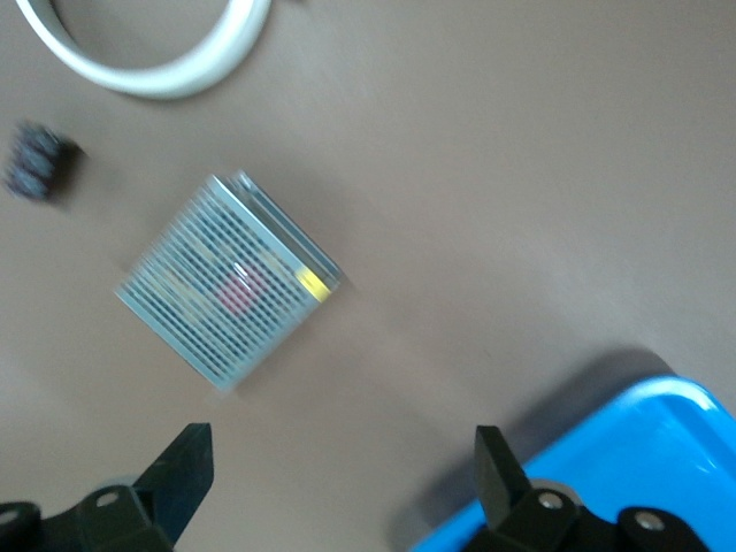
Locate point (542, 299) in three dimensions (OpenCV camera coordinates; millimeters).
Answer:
(121, 13, 316)

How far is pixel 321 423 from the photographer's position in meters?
0.352

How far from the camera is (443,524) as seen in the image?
36.5cm

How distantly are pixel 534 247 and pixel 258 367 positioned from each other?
223 mm

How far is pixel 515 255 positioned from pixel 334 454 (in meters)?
0.210

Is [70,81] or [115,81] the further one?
[70,81]

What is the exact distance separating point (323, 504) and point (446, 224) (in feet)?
0.821

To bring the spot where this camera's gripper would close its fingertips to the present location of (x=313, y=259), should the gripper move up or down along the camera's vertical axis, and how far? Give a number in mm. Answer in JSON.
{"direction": "up", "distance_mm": 77}

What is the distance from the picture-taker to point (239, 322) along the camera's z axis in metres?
0.298

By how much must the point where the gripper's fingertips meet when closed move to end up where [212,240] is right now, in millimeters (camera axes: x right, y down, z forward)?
(-93, -88, 123)

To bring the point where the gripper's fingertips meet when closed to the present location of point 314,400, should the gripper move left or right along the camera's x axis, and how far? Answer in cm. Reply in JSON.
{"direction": "left", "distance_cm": 3.4}

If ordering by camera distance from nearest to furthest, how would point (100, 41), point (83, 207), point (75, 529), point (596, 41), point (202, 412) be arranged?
point (75, 529), point (596, 41), point (100, 41), point (83, 207), point (202, 412)

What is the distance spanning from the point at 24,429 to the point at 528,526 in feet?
1.441

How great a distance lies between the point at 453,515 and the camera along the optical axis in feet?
1.188

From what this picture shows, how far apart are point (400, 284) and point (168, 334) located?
6.51 inches

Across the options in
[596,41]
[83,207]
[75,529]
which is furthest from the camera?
[83,207]

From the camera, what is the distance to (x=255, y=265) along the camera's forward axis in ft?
0.943

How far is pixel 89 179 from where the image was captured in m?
0.324

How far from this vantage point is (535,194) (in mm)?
301

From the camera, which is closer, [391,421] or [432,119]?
[432,119]

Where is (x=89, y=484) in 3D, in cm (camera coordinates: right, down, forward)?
(-24.5, 17.7, 38.3)

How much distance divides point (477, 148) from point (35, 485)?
463 millimetres

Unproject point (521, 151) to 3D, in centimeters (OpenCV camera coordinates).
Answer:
(9.9, -8.6, 29.5)

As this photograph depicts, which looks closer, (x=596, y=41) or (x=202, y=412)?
(x=596, y=41)

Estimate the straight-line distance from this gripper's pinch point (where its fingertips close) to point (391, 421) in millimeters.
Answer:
191

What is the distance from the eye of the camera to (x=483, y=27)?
28.0 cm

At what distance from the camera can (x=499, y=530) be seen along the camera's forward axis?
8.7 centimetres
